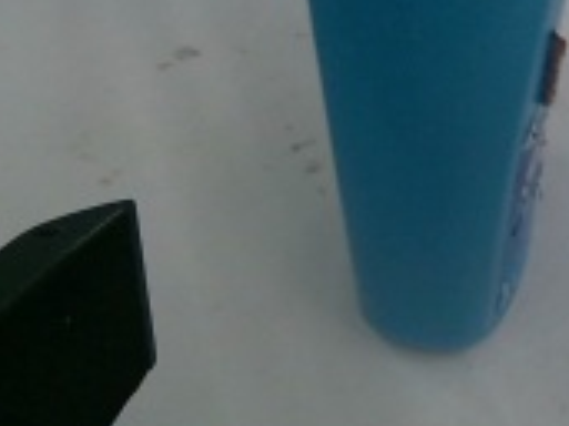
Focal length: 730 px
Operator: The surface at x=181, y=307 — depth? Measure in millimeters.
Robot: About 229 mm
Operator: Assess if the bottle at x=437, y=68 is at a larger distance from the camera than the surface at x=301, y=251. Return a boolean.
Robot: False
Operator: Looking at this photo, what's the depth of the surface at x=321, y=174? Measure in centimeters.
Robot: About 24.7 cm
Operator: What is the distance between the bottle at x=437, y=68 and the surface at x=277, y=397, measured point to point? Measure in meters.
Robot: About 0.126 m
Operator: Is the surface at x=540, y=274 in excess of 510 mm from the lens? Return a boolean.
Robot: False
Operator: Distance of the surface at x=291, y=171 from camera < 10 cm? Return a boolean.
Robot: False
